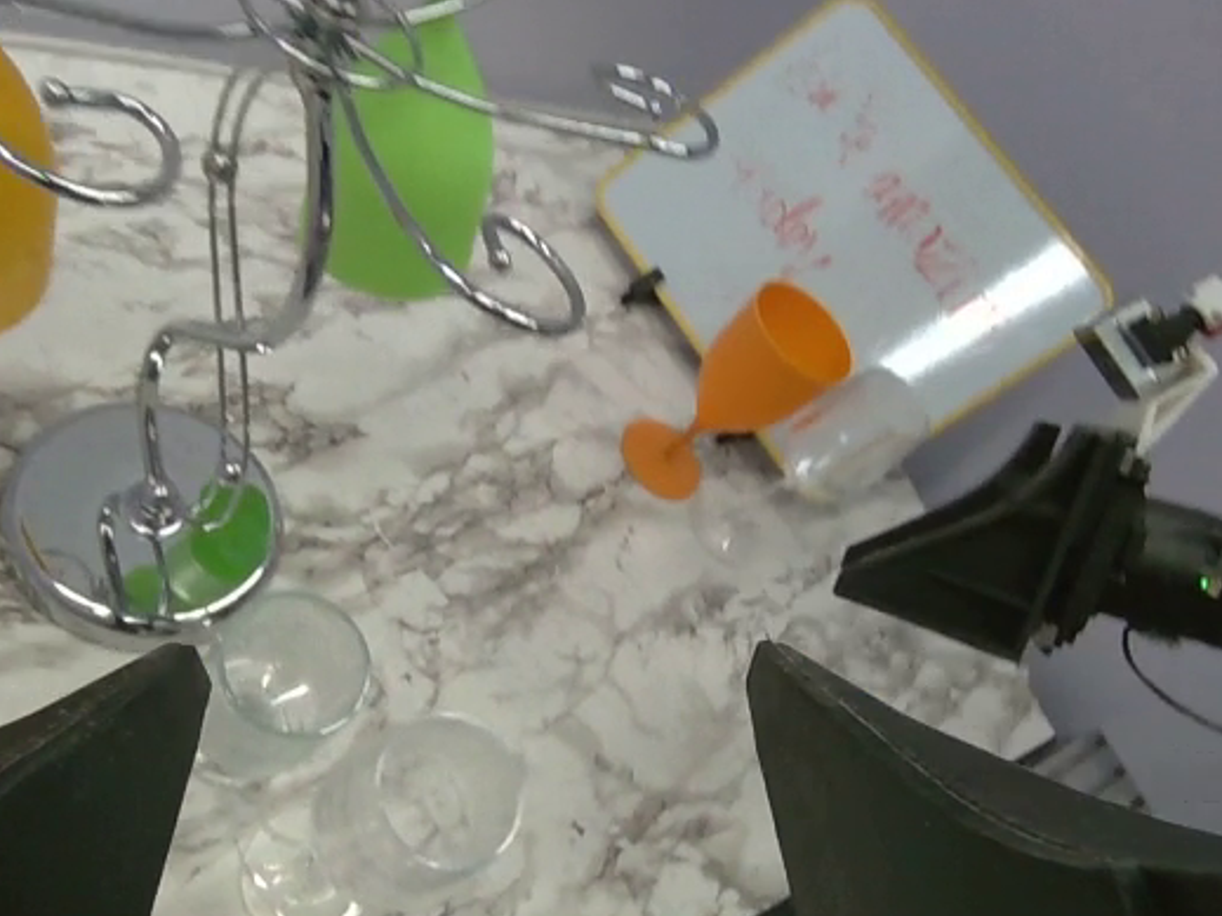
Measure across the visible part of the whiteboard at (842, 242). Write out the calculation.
True size ≈ 34.2 cm
Edges: (720, 92), (974, 404)
Size in pixels = sqrt((974 - 720)^2 + (404 - 92)^2) = 402 px
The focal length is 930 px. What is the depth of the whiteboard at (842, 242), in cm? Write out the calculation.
Depth = focal length * true size / size in pixels = 930 * 34.2 / 402 = 79.1 cm
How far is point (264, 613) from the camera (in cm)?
40.3
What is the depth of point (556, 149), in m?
0.870
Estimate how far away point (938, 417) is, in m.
0.733
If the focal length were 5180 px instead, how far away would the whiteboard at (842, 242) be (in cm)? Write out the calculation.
Depth = focal length * true size / size in pixels = 5180 * 34.2 / 402 = 440.7 cm
